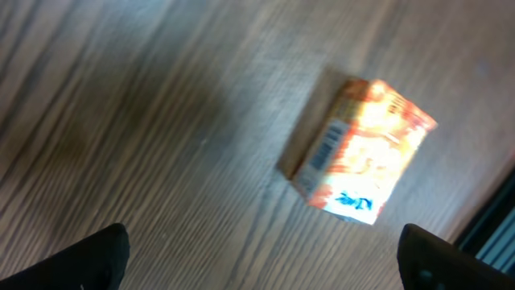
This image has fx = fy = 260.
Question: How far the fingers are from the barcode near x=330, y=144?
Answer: 70mm from the fingertips.

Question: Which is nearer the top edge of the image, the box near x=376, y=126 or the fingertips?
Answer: The box near x=376, y=126 is nearer the top of the image than the fingertips.

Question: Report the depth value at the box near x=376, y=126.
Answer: About 133mm from the camera.

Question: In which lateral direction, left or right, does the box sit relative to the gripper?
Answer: It's right for the box.

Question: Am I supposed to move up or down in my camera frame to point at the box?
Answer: Looks like up.

